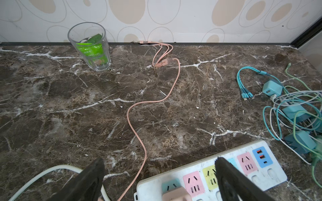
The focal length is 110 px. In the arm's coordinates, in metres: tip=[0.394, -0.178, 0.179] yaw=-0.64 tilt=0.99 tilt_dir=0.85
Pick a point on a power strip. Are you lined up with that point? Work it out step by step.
Power strip: pixel (271, 175)
Spot straight below the gripper: (150, 167)
Offset right in the picture ~ 0.247 m
Offset up in the picture ~ -0.017 m
Picture right, in the arm's axes = (cos(yaw), sin(yaw)) = (cos(-0.64), sin(-0.64)) = (0.802, -0.597)
Picture up, in the arm's axes = (-sin(yaw), cos(yaw)) = (0.597, 0.802)
Move = offset right * picture right + offset up * picture up = 0.247 * (0.802, -0.597) + (-0.017) * (0.597, 0.802) = (0.188, -0.161) m
Target = tip + move = (0.394, -0.178) + (0.188, -0.161) = (0.582, -0.339) m
Distance to move = sqrt(0.188**2 + (-0.161)**2) = 0.248 m
Lined up (within 0.02 m)? 0.248 >= 0.02, so no
